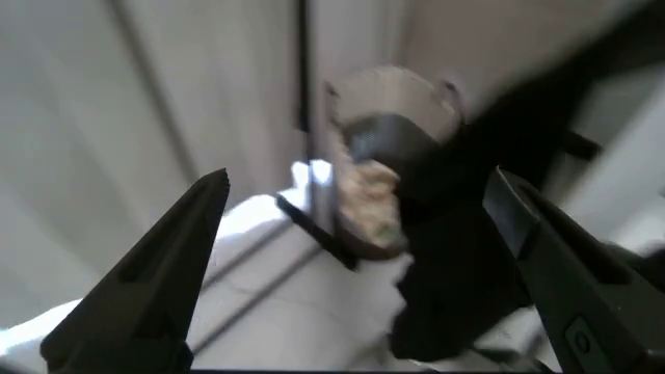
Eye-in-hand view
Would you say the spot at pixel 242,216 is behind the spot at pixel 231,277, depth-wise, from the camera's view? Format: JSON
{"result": true}
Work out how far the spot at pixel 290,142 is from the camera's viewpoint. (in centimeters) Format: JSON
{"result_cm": 120.4}
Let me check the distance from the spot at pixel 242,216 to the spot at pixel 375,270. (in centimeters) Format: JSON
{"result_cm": 50.2}
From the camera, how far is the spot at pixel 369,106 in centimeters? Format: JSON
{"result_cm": 110.9}
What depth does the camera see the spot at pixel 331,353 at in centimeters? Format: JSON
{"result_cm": 91.5}
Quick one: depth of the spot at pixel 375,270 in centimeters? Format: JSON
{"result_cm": 108.7}
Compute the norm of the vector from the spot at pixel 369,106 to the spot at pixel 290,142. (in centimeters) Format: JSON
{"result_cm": 30.5}
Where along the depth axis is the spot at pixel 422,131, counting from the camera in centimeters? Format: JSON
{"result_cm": 106.5}
